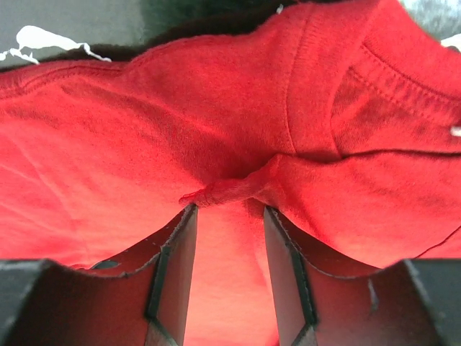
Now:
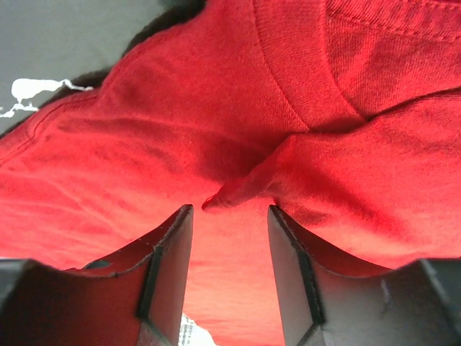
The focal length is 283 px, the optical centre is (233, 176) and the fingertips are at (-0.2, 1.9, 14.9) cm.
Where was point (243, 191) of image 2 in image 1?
[234, 192]
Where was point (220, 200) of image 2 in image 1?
[204, 197]
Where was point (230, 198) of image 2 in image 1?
[216, 197]
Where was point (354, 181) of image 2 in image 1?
[314, 205]
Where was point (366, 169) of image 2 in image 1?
[329, 197]
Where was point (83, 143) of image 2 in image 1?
[74, 109]
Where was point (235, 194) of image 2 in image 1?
[224, 193]
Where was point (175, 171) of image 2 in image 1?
[159, 161]
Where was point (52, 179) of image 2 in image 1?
[17, 137]
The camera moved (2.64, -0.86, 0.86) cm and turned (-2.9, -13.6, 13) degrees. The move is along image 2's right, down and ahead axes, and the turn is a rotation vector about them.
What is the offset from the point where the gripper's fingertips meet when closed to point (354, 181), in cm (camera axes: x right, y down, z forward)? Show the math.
In image 1: (314, 205)
Lens distortion: small
With the camera's turn undone = (314, 205) rotated by (2.9, 13.6, -13) degrees = (396, 164)
Shift in x = 396 − 354 = 42 px
Pixels from centre = 396 − 233 = 163 px
Depth = (focal length × move right − pixels from centre × move ahead) / shift = (283 × 2.64 − 163 × 0.86) / 42 = (747.12 − 140.18) / 42 = 606.94 / 42 = 14.5 cm
Right of the camera = (x − centre x) × depth / focal length = (354 − 233) × 14.5 / 283 = 6.2 cm
Down from the camera = (y − centre y) × depth / focal length = (181 − 176) × 14.5 / 283 = 0.3 cm
From the fingertips = (right, down, depth) − fingertips = (6.2, 0.3, 14.5) − (-0.2, 1.9, 14.9) = (6.4, -1.6, -0.4) cm
If I closed now, would that point be between the fingertips? no
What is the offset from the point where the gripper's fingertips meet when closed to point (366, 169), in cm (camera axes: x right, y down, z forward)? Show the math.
In image 1: (329, 197)
Lens distortion: small
With the camera's turn undone = (329, 197) rotated by (2.9, 13.6, -13) degrees = (412, 151)
Shift in x = 412 − 366 = 46 px
Pixels from centre = 412 − 233 = 179 px
Depth = (focal length × move right − pixels from centre × move ahead) / shift = (283 × 2.64 − 179 × 0.86) / 46 = (747.12 − 153.94) / 46 = 593.18 / 46 = 12.9 cm
Right of the camera = (x − centre x) × depth / focal length = (366 − 233) × 12.9 / 283 = 6.1 cm
Down from the camera = (y − centre y) × depth / focal length = (169 − 176) × 12.9 / 283 = -0.3 cm
From the fingertips = (right, down, depth) − fingertips = (6.1, -0.3, 12.9) − (-0.2, 1.9, 14.9) = (6.3, -2.2, -2.0) cm
If I closed now, would that point be between the fingertips? no
